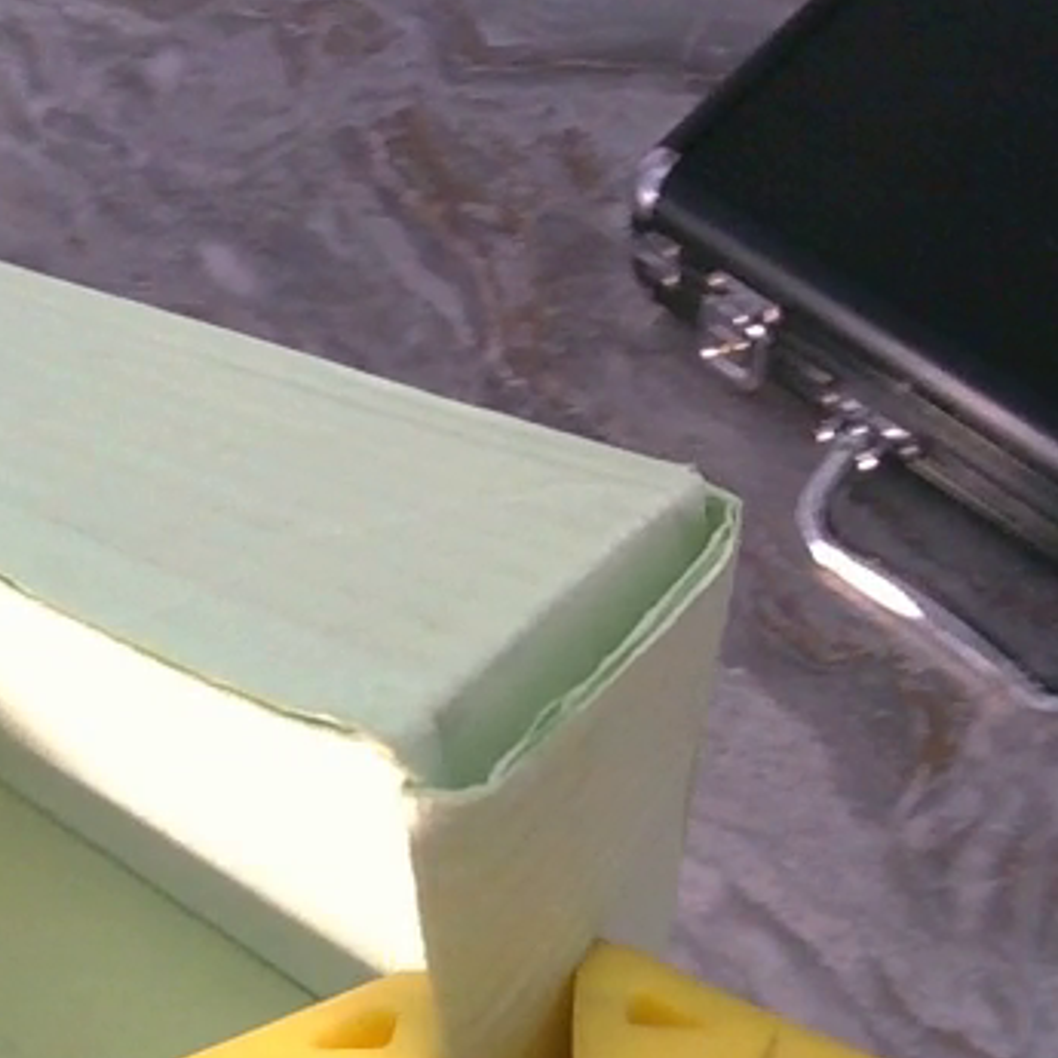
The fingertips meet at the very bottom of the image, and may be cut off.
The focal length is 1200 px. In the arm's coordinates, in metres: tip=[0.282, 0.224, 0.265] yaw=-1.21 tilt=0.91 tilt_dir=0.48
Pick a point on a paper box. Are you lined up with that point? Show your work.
Paper box: at (274, 676)
Spot straight below the gripper: (505, 1025)
Offset right in the picture ≈ -0.007 m
Offset up in the picture ≈ 0.015 m
Picture right, in the arm's axes = (cos(yaw), sin(yaw)) = (cos(-1.21), sin(-1.21)) = (0.353, -0.936)
Picture up, in the arm's axes = (-sin(yaw), cos(yaw)) = (0.936, 0.353)
Move = offset right × picture right + offset up × picture up = -0.007 × (0.353, -0.936) + 0.015 × (0.936, 0.353) = (0.012, 0.012) m
Goal = tip + move = (0.282, 0.224) + (0.012, 0.012) = (0.294, 0.236) m
Distance to move = √(0.012² + 0.012²) = 0.017 m
Lined up (within 0.02 m)? 0.017 < 0.02, so yes
